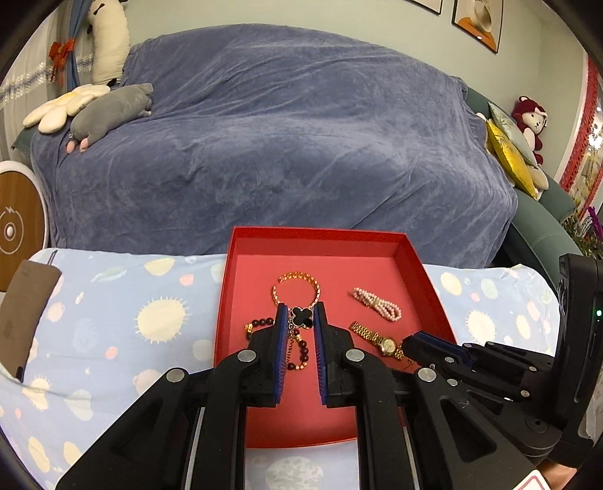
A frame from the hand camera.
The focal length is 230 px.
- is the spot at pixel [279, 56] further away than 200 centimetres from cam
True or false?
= false
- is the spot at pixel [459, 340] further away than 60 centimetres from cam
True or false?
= false
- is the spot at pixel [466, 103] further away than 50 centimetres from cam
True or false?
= true
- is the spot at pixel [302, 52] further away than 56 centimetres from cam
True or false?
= true
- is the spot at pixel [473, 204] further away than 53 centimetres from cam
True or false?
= true
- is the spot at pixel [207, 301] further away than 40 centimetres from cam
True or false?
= false
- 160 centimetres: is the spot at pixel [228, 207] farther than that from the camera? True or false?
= false
